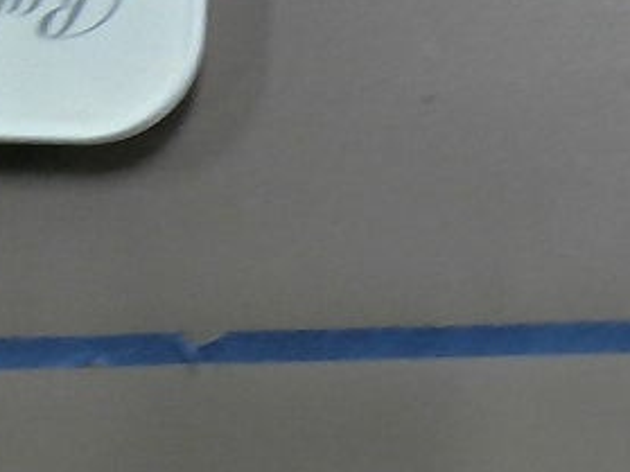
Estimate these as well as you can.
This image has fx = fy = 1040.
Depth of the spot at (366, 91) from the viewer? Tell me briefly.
Around 330 mm.

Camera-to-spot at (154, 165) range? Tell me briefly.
That's 339 mm.

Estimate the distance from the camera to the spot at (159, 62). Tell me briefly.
I'd say 338 mm.

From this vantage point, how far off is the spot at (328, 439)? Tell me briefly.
That's 317 mm.

